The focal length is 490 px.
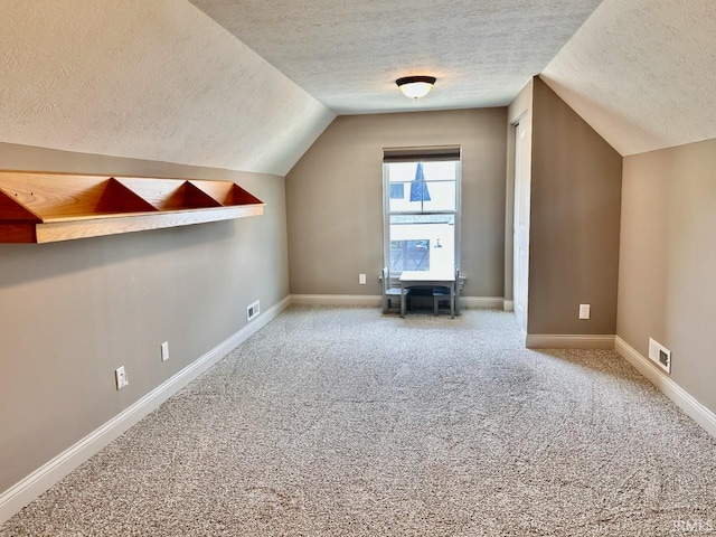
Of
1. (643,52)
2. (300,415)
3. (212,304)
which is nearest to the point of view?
(643,52)

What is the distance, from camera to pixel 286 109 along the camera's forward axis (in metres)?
4.09

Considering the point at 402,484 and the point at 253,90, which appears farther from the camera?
the point at 253,90

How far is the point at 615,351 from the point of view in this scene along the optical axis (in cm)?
393

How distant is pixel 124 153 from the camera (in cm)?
275

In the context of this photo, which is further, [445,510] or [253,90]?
[253,90]

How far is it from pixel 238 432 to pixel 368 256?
10.5ft

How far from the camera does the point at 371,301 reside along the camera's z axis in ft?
18.7

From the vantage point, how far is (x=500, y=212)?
534 centimetres

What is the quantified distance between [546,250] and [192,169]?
2.81 meters

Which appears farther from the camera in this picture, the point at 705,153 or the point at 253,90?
the point at 253,90

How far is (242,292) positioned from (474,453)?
266 centimetres

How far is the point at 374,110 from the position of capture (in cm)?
517

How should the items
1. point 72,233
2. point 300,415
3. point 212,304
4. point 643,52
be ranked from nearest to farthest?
point 72,233 → point 643,52 → point 300,415 → point 212,304

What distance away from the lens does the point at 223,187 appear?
12.5 feet

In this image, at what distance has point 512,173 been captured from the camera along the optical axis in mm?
5117

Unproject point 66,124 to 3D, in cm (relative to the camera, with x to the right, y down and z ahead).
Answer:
(-132, -65, 221)

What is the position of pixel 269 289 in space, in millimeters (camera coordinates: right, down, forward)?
(-939, 219, 5152)

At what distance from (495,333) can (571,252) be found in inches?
40.5

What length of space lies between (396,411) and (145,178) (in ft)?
6.65

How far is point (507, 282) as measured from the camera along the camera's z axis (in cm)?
532

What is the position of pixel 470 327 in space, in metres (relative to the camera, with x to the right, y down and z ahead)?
(1.09, 0.57, 4.73)

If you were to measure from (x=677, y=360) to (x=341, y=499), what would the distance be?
224 cm
